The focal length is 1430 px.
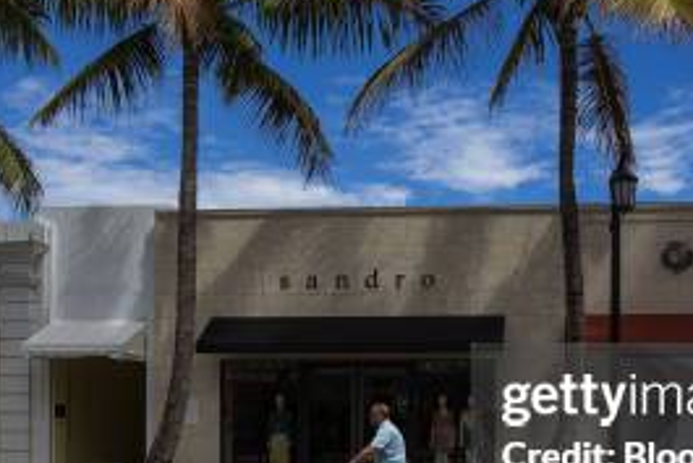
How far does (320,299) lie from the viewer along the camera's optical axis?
25.0m

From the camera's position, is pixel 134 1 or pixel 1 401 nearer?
pixel 134 1

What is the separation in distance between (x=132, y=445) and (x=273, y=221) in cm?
701

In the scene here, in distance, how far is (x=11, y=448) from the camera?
25.4 meters

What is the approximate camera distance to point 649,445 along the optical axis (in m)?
23.9

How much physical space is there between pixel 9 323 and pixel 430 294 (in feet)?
25.0

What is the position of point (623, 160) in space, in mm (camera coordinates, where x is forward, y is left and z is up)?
(21522, -4164, 1060)

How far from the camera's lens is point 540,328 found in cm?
2444

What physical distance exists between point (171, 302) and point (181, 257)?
3.55m

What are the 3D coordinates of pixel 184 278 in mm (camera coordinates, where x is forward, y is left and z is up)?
(22056, 2509, -729)

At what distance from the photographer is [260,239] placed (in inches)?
1000

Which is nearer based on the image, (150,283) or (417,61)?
(417,61)

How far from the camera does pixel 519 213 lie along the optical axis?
24860mm

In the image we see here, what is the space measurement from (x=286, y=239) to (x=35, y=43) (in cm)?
552

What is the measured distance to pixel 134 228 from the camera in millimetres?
26075

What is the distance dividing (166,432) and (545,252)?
733 cm

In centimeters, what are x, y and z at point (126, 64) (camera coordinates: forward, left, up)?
(2252, 347, 264)

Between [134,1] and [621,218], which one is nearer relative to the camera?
[134,1]

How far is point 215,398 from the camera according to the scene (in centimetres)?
2518

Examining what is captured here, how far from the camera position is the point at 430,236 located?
81.8 ft

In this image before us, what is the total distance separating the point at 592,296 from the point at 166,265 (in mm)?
7553
